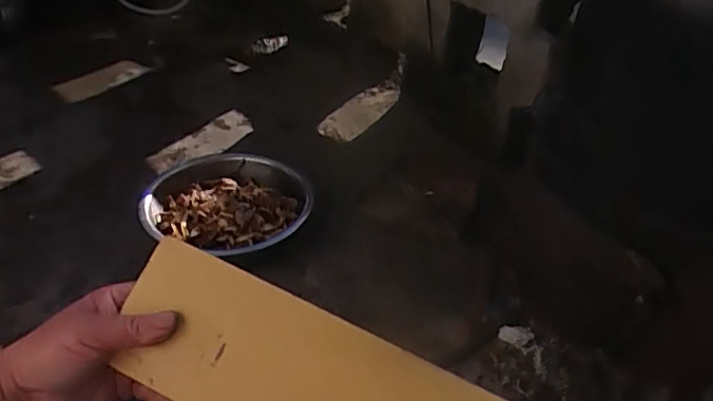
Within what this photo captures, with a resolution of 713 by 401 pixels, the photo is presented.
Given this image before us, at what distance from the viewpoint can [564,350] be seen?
102.6 cm

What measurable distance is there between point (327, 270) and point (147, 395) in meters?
0.745

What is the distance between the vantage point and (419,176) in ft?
5.852

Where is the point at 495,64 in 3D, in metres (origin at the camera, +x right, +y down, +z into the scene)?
(0.401, -0.391, 1.703)

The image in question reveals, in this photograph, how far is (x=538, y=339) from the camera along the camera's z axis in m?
1.038

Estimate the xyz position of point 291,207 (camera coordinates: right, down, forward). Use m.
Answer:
(-0.134, 0.014, 1.218)

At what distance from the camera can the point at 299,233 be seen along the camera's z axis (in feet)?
3.879

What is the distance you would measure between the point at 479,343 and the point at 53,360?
0.861m

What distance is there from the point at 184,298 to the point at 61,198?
1.075 meters

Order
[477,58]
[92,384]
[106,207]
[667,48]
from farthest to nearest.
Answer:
[477,58], [106,207], [667,48], [92,384]

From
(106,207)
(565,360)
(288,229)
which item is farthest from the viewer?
(106,207)

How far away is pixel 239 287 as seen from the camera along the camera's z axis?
37.3 centimetres

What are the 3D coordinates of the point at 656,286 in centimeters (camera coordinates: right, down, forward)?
(32.2, 9.2, 63.3)

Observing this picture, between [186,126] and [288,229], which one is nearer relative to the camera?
[288,229]

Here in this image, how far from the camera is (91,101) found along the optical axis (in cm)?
181.5

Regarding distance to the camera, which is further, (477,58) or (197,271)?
(477,58)

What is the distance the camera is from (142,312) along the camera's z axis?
37.2 cm

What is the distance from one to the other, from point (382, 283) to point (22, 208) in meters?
0.813

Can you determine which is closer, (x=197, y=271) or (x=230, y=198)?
(x=197, y=271)

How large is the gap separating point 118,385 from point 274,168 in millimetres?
963

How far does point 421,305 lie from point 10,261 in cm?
87.1

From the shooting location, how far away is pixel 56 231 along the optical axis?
1268 mm

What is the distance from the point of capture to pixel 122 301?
377mm
